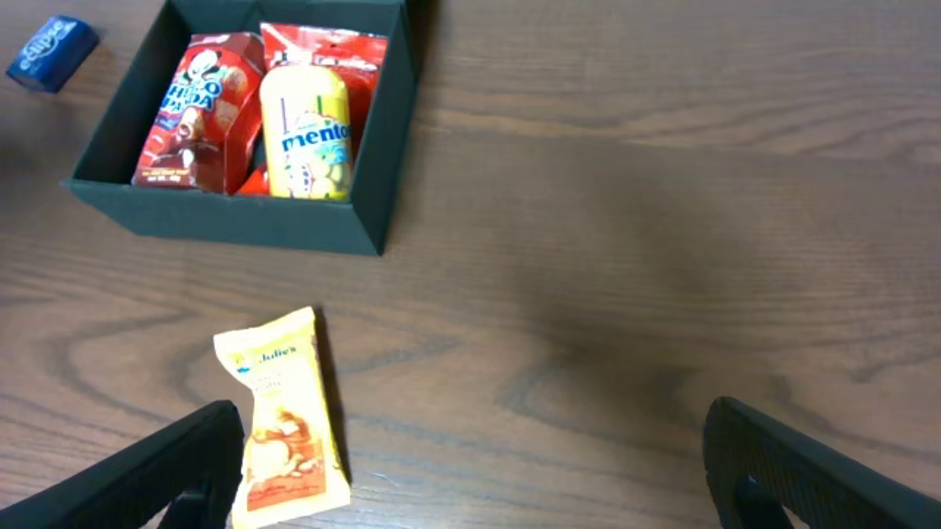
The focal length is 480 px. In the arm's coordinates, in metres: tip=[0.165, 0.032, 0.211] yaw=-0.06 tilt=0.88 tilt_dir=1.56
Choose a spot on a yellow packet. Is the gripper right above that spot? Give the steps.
Yellow packet: at (287, 419)
Spot straight below the gripper: (490, 474)
Gap right in the image ≈ -0.123 m
Gap up in the image ≈ 0.029 m
Image right, in the arm's axes = (cos(yaw), sin(yaw)) = (cos(-0.06), sin(-0.06)) = (0.998, -0.060)
Image up, in the arm's axes = (-sin(yaw), cos(yaw)) = (0.060, 0.998)
Move = gap right × image right + gap up × image up = -0.123 × (0.998, -0.060) + 0.029 × (0.060, 0.998) = (-0.121, 0.036) m
New position = tip + move = (0.165, 0.032) + (-0.121, 0.036) = (0.044, 0.068) m
Distance to move = √((-0.121)² + 0.036²) = 0.126 m
Lined up (within 0.02 m)? 0.126 ≥ 0.02, so no
